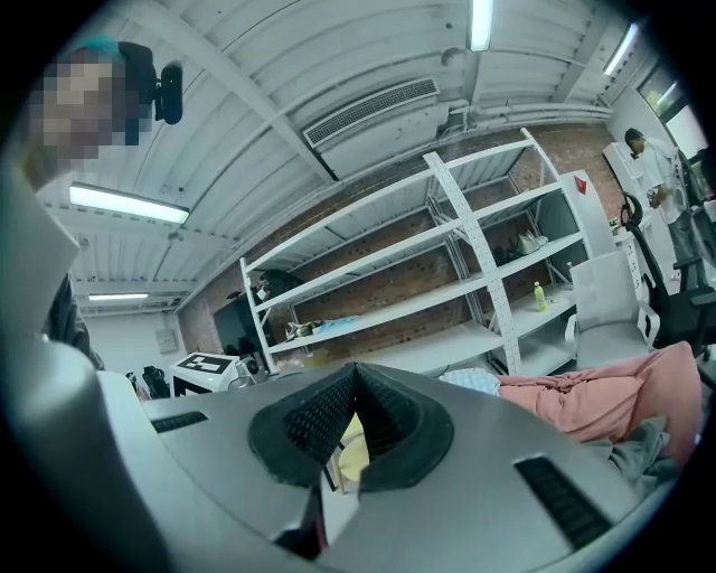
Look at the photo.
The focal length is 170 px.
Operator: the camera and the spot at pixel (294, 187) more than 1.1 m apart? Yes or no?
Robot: yes
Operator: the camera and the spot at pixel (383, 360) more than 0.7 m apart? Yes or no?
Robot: yes
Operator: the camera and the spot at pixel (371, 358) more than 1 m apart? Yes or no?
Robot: yes
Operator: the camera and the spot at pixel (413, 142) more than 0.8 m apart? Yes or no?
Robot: yes
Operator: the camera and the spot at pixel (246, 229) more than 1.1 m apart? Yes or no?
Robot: yes
